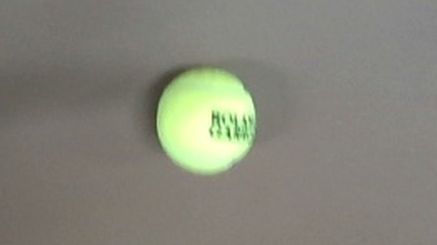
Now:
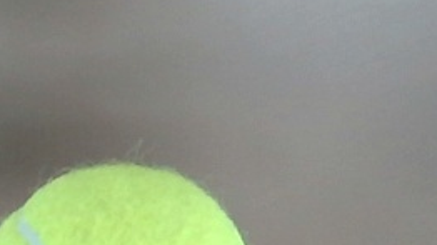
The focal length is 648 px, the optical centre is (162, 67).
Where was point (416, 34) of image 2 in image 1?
out of view
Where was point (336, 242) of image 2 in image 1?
out of view
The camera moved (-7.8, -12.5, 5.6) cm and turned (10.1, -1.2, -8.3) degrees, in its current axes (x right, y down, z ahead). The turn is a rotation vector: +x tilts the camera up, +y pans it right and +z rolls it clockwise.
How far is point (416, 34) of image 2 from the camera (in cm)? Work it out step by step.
In image 1: out of view, so can't triangulate
Depth by eye: about 36.6 cm
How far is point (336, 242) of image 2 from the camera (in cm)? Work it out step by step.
In image 1: out of view, so can't triangulate
Depth by eye: about 38.5 cm
